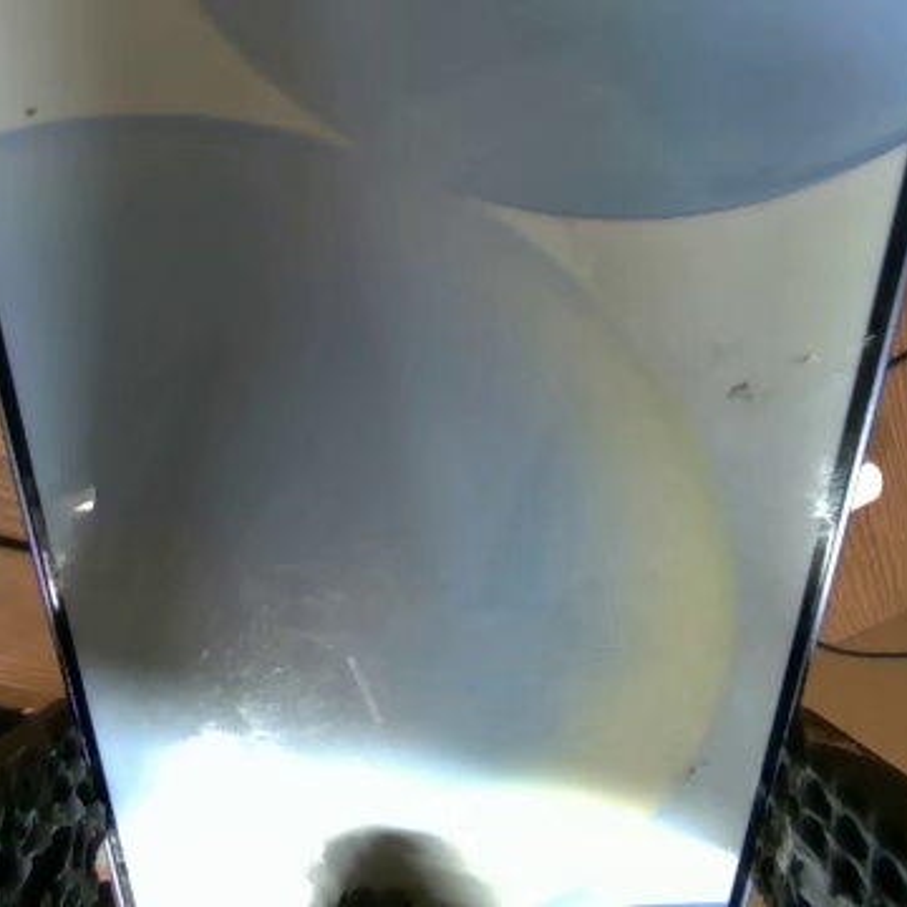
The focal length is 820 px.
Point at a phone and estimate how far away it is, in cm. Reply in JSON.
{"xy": [437, 265], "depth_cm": 6.6}
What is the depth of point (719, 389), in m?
0.069
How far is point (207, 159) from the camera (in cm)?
6.4
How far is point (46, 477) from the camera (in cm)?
7.6
